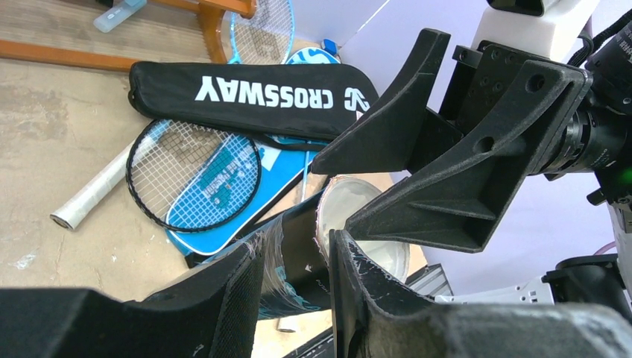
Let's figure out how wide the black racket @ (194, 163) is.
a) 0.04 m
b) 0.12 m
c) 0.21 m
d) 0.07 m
c
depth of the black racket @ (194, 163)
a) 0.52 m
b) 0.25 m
a
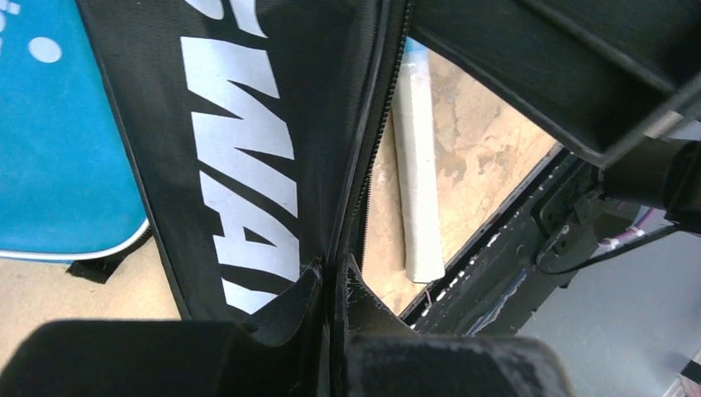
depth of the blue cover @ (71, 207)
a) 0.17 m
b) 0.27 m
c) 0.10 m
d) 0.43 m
a
